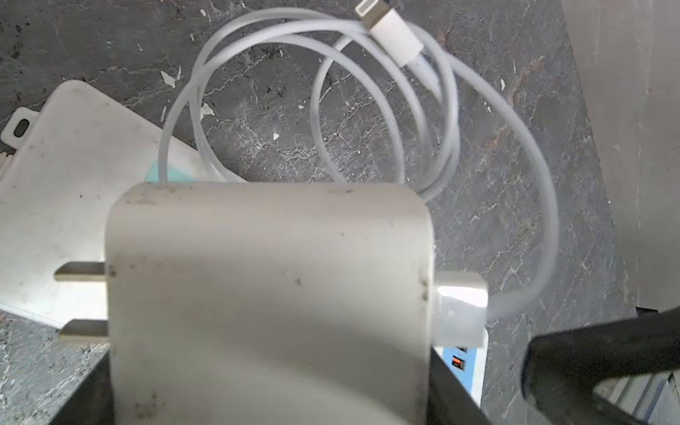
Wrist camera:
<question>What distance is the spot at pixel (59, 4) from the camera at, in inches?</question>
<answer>6.3</answer>
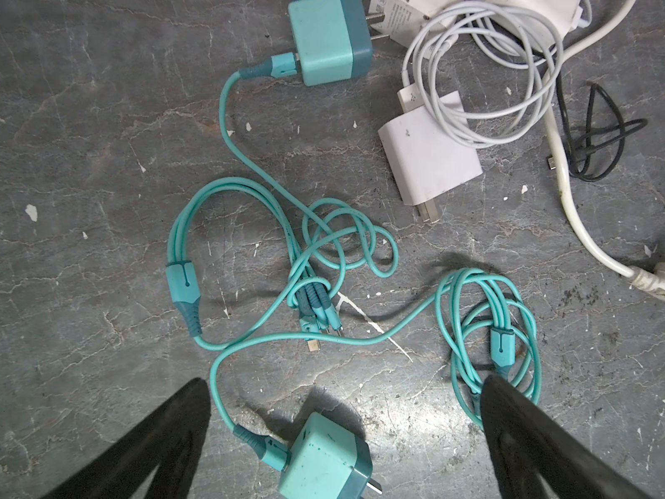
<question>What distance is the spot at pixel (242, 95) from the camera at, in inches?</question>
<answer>7.5</answer>
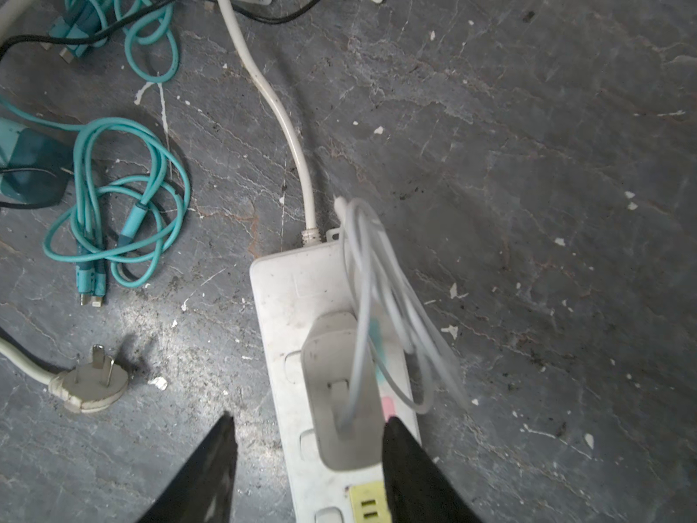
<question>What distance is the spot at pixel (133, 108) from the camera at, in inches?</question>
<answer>7.1</answer>
